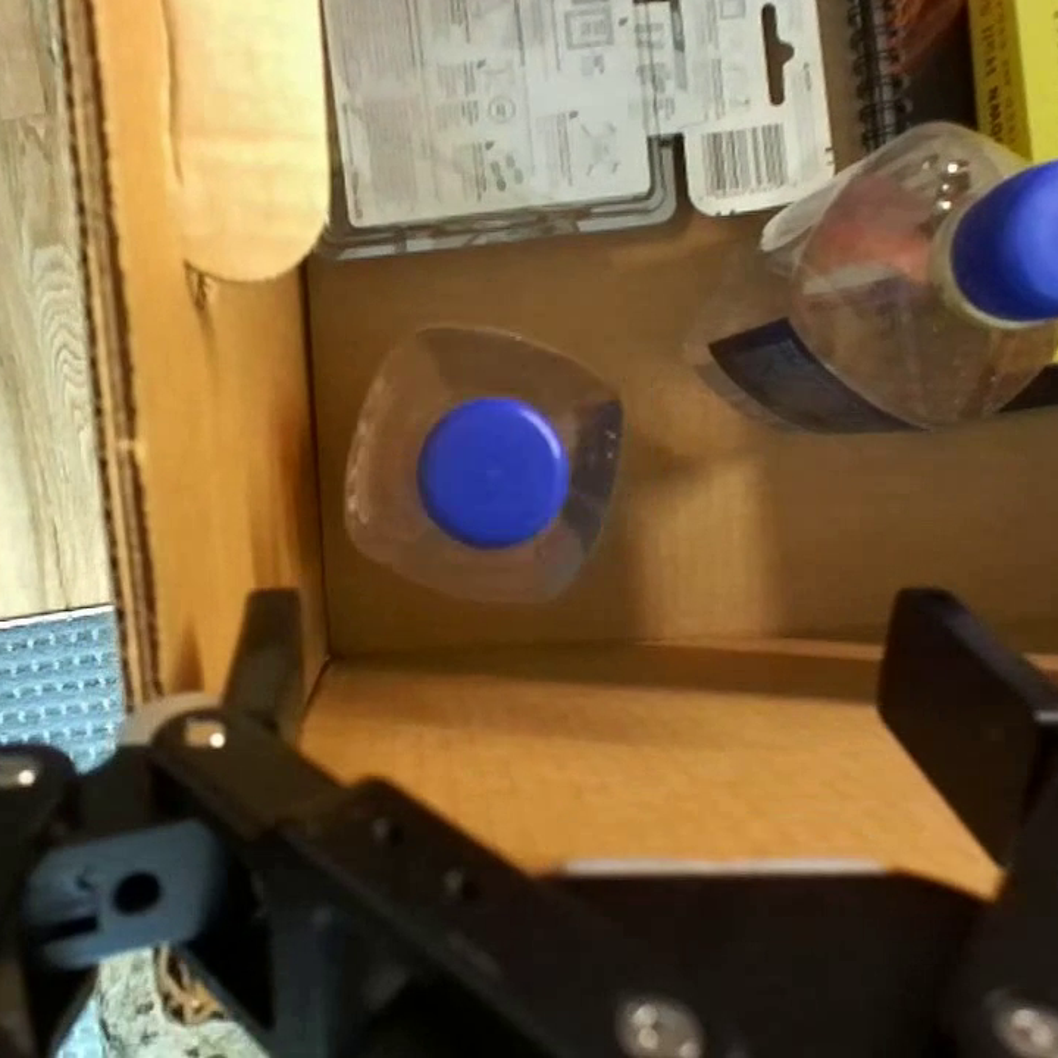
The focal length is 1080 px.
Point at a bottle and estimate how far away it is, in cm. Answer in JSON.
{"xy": [951, 252], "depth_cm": 22.5}
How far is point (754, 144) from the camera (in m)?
0.361
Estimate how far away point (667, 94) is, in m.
0.362
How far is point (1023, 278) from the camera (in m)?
0.210
